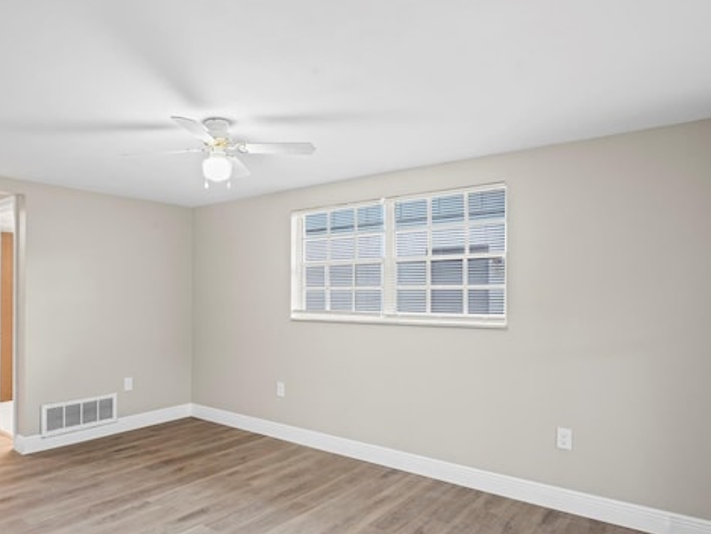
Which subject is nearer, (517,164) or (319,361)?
(517,164)

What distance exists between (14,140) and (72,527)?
7.89ft

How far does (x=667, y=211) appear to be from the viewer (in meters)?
3.01

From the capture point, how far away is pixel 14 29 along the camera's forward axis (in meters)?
1.76

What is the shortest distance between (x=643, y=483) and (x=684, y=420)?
44cm

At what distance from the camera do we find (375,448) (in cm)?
395

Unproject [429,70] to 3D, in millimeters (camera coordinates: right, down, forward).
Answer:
(320, -865, 2240)

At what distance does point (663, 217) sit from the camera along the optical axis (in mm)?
3014

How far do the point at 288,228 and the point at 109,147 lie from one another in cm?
180

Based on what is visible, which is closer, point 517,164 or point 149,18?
point 149,18

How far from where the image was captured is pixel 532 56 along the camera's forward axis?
2.16m

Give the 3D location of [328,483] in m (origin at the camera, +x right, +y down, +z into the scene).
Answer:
(-0.20, 1.58, 3.49)

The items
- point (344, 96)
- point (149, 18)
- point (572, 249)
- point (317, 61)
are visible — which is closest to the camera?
point (149, 18)

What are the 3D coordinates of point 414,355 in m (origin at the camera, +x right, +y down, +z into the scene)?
(0.45, 0.69, 3.82)

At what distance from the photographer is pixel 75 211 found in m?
4.33

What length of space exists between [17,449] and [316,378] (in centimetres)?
265

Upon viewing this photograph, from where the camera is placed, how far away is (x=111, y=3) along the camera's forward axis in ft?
5.38

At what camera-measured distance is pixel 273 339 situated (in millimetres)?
4638

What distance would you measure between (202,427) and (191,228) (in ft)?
7.12

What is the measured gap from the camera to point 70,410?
419 cm

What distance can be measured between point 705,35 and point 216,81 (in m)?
1.98

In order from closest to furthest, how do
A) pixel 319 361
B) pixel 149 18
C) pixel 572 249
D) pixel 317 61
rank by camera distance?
pixel 149 18, pixel 317 61, pixel 572 249, pixel 319 361

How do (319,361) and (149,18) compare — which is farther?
(319,361)
